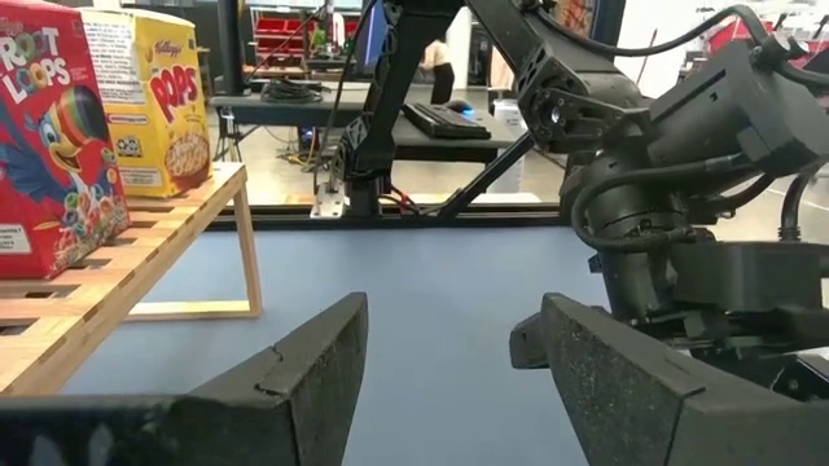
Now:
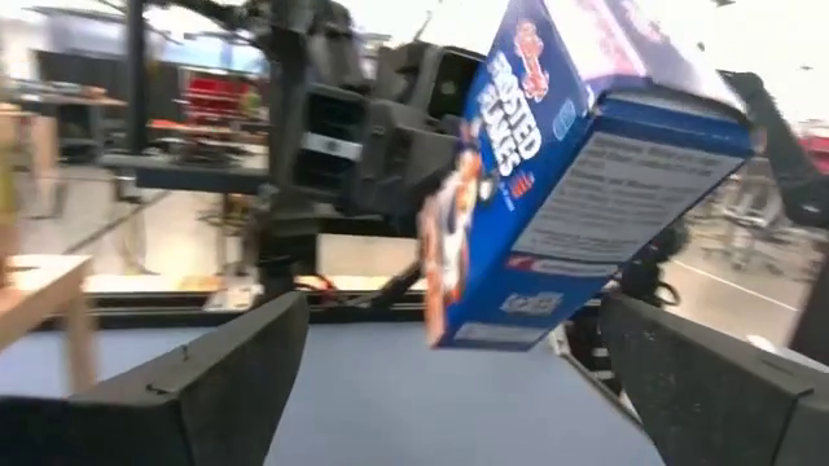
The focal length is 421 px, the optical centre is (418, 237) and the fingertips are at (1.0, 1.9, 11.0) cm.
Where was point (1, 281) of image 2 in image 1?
[207, 174]
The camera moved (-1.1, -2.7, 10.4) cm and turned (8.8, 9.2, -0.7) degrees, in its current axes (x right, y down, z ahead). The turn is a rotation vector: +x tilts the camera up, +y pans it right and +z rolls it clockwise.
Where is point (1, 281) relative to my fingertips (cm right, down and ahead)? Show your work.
Match in image 1: (207, 174)
Lens distortion: small
Without the rotation = (207, 174) rotated by (-8.8, -9.2, 0.7) degrees = (118, 233)
Parallax in x = 118 - 1 = 117 px
Pixels from centre = 118 - 418 = -300 px
Depth = (focal length * move right - pixels from centre * move ahead) / parallax = (421 * (-1.1) - (-300) * 10.4) / 117 = (-463.1 - (-3120)) / 117 = 2656.9 / 117 = 22.7 cm
Right of the camera: about -22.8 cm
Down from the camera: about 2.4 cm
Offset = (right, down, depth) - fingertips = (-22.8, 2.4, 22.7) - (1.0, 1.9, 11.0) = (-23.8, 0.5, 11.7) cm
If I closed now, would that point be between the fingertips? no
